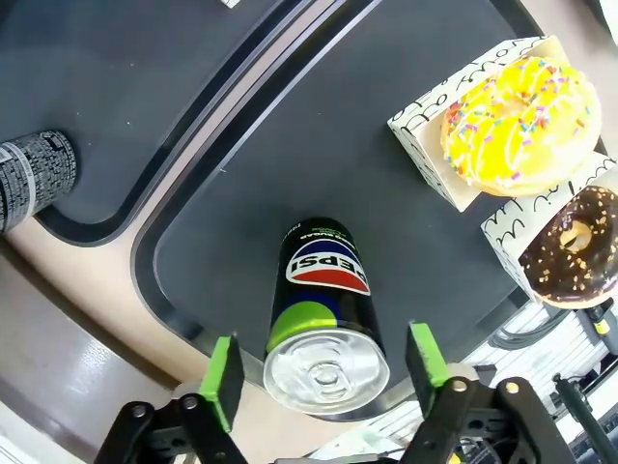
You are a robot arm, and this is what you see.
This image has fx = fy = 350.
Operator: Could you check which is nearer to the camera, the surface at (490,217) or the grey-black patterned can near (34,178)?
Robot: The grey-black patterned can near (34,178).
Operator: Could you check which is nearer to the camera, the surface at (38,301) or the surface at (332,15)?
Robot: The surface at (332,15).
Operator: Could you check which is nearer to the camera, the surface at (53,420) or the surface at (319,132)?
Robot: The surface at (319,132).
